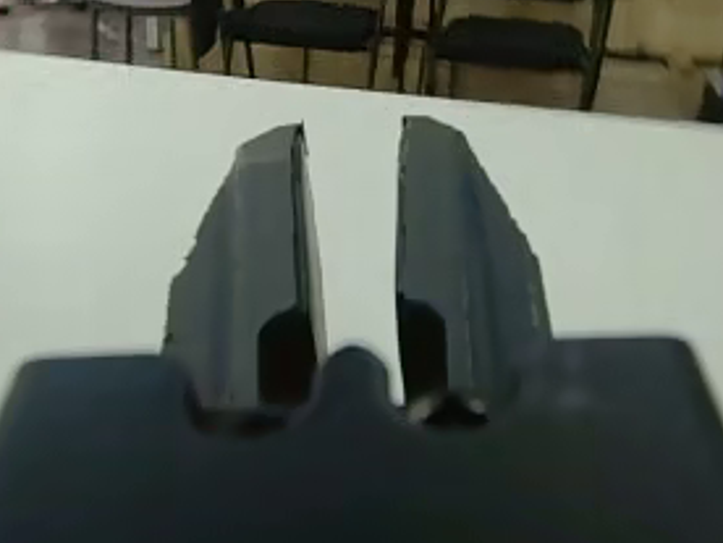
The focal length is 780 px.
- Does the camera see the point at (328, 38) from a shorter distance than the point at (161, 32)?
- Yes.
- What is the true 3D distance from the point at (161, 32) to the point at (357, 321) (metres)?
- 2.62 meters.
- Depth check: is the point at (522, 1) in front of the point at (365, 268) from the camera's point of view?
- No.
- Range to the point at (357, 321) (metres)?
- 0.33 meters.
- What is the distance between the point at (365, 268) and the point at (464, 90), measured point to point (metres)?
- 2.24 meters.
